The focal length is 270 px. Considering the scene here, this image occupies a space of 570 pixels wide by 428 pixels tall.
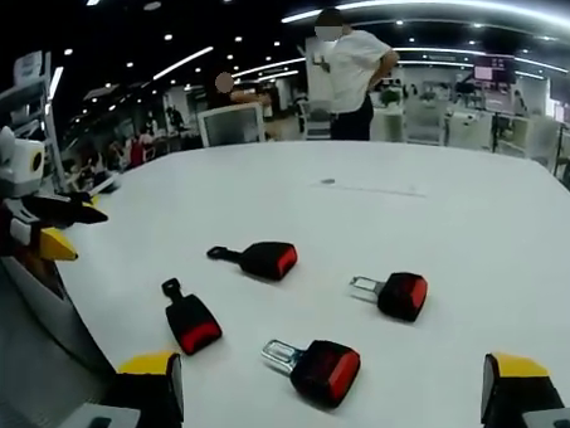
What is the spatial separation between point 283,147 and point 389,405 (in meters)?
1.237

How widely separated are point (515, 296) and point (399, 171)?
0.532m

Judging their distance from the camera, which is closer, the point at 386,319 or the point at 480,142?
the point at 386,319

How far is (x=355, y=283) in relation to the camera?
0.315 m

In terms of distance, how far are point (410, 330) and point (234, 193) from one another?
0.595 m

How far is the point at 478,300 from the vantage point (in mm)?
239

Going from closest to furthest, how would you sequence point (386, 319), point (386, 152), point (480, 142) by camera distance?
point (386, 319) → point (386, 152) → point (480, 142)

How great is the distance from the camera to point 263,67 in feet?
18.454

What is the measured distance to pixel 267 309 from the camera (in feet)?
0.992

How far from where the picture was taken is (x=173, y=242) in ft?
1.703

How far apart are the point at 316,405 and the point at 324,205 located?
41.8 centimetres

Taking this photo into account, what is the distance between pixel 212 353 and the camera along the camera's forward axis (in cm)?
25.1

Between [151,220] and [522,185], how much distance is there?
1045 mm

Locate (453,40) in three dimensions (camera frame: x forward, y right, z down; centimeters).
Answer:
(373.8, 316.1, -367.3)

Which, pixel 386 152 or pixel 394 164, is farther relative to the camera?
pixel 386 152

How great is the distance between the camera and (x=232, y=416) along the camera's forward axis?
0.589 ft

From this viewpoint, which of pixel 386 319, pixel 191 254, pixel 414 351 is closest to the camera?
pixel 414 351

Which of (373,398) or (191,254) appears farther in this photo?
(191,254)

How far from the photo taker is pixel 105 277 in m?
0.434

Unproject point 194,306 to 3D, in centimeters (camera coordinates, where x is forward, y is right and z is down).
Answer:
(28.4, -10.8, 10.3)

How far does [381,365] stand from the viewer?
7.93 inches

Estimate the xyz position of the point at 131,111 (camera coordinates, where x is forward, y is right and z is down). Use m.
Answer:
(5.527, -3.895, -2.625)

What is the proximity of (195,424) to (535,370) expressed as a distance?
250 mm
